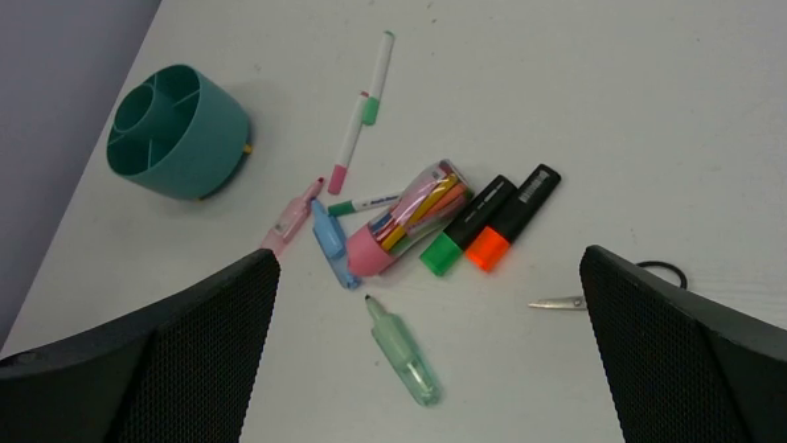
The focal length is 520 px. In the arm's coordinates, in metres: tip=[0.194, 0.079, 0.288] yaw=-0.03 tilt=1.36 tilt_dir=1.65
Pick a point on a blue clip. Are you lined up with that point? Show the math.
Blue clip: pixel (327, 230)
Going straight down, the gripper lands at: (603, 362)
Gap right in the image ≈ -0.246 m
Gap up in the image ≈ 0.136 m
Image right, in the arm's axes = (cos(yaw), sin(yaw)) = (cos(-0.03), sin(-0.03)) = (1.000, -0.030)
Image up, in the arm's axes = (-sin(yaw), cos(yaw)) = (0.030, 1.000)
Move = gap right * image right + gap up * image up = -0.246 * (1.000, -0.030) + 0.136 * (0.030, 1.000) = (-0.242, 0.143) m
New position = tip + move = (0.194, 0.079) + (-0.242, 0.143) = (-0.048, 0.222) m
Distance to move = sqrt((-0.242)^2 + 0.143^2) = 0.281 m
Lined up (within 0.02 m)? 0.281 >= 0.02, so no
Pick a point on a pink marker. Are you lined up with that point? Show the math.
Pink marker: pixel (298, 208)
Going straight down, the gripper lands at: (603, 362)
Gap right in the image ≈ -0.289 m
Gap up in the image ≈ 0.169 m
Image right, in the arm's axes = (cos(yaw), sin(yaw)) = (cos(-0.03), sin(-0.03)) = (1.000, -0.030)
Image up, in the arm's axes = (-sin(yaw), cos(yaw)) = (0.030, 1.000)
Move = gap right * image right + gap up * image up = -0.289 * (1.000, -0.030) + 0.169 * (0.030, 1.000) = (-0.284, 0.178) m
New position = tip + move = (0.194, 0.079) + (-0.284, 0.178) = (-0.090, 0.257) m
Distance to move = sqrt((-0.284)^2 + 0.178^2) = 0.335 m
Lined up (within 0.02 m)? 0.335 >= 0.02, so no
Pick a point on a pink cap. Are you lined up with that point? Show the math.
Pink cap: pixel (368, 259)
Going straight down, the gripper lands at: (603, 362)
Gap right in the image ≈ -0.183 m
Gap up in the image ≈ 0.092 m
Image right, in the arm's axes = (cos(yaw), sin(yaw)) = (cos(-0.03), sin(-0.03)) = (1.000, -0.030)
Image up, in the arm's axes = (-sin(yaw), cos(yaw)) = (0.030, 1.000)
Move = gap right * image right + gap up * image up = -0.183 * (1.000, -0.030) + 0.092 * (0.030, 1.000) = (-0.180, 0.097) m
New position = tip + move = (0.194, 0.079) + (-0.180, 0.097) = (0.014, 0.176) m
Distance to move = sqrt((-0.180)^2 + 0.097^2) = 0.204 m
Lined up (within 0.02 m)? 0.204 >= 0.02, so no
